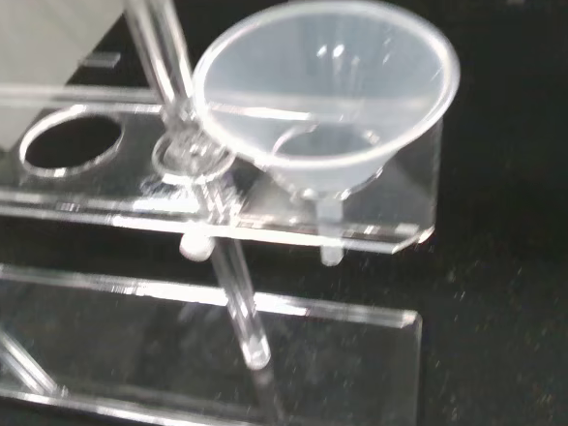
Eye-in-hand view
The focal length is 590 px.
- Is the spot at (390, 17) less than 10cm out from the lens? True or false?
= false
- Need depth of the spot at (226, 411) from the camera. Answer in centimetres. Just the number.
= 35.7
- Check if the spot at (466, 319) is closer to camera than the spot at (4, 68). True or false?
= true
- what is distance between the spot at (334, 316) and the spot at (4, 68)
Answer in centimetres. Just the number.
= 51.2
- distance camera the spot at (156, 313)
Answer in centimetres. Just the number.
= 41.2
